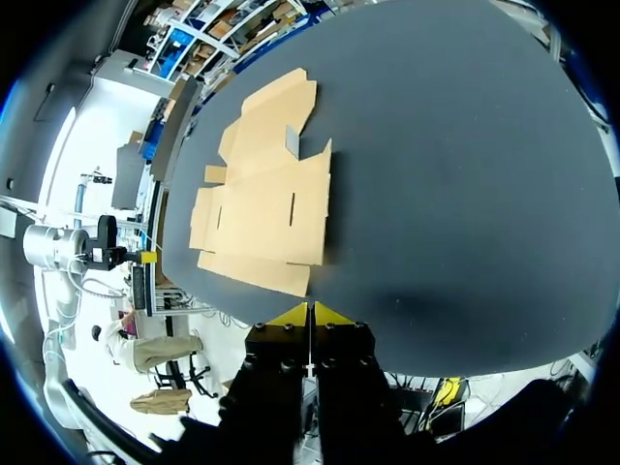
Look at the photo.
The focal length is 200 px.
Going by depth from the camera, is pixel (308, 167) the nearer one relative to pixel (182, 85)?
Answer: yes
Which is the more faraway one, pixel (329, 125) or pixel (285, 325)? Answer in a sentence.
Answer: Measured from the camera, the farther of pixel (329, 125) and pixel (285, 325) is pixel (329, 125).
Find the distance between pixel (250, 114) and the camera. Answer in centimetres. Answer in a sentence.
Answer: In camera coordinates, pixel (250, 114) has a depth of 38cm.
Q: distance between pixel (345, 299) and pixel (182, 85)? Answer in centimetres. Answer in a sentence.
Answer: Measured point to point, pixel (345, 299) and pixel (182, 85) are 267cm apart.
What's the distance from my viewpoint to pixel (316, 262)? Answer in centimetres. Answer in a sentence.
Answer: From where the picture was taken, pixel (316, 262) is about 23cm away.
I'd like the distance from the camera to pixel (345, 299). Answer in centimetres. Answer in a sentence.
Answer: The distance between the lens and pixel (345, 299) is 20cm.
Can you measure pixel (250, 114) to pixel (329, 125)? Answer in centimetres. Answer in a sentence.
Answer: In the real scene, pixel (250, 114) and pixel (329, 125) are separated by 23cm, point to point.
